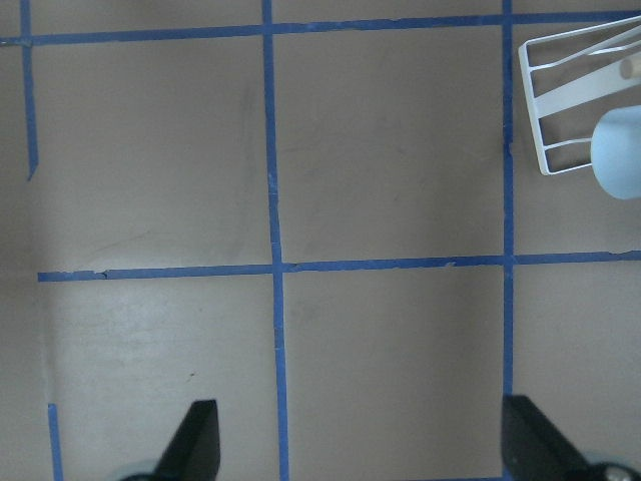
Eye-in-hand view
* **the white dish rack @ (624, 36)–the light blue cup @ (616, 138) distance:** 171 millimetres
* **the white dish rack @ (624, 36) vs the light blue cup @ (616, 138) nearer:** The light blue cup
